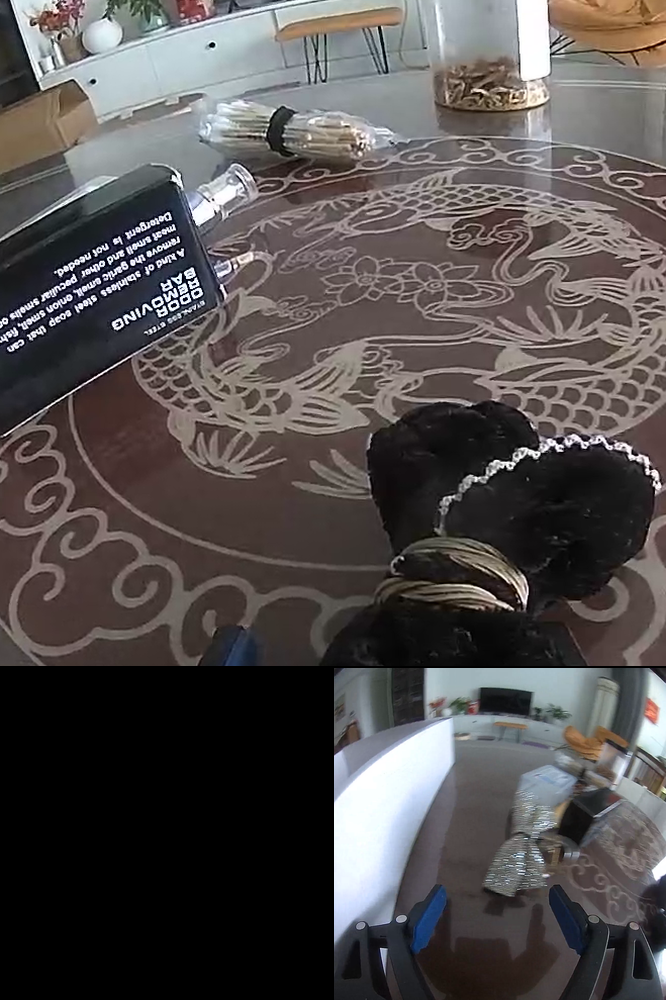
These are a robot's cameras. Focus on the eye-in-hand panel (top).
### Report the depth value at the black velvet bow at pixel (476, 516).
around 11.2cm

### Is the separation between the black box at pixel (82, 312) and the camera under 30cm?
yep

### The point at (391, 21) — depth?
around 232.5cm

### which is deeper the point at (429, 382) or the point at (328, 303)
the point at (328, 303)

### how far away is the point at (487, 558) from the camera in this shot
around 10.5cm

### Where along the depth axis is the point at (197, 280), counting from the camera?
around 23.6cm

